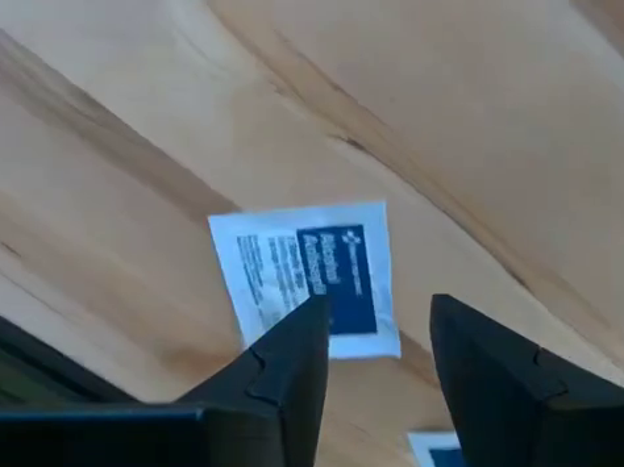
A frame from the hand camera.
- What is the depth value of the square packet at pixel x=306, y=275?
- 5.2 inches.
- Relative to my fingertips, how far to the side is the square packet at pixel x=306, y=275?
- 0.8 inches left.
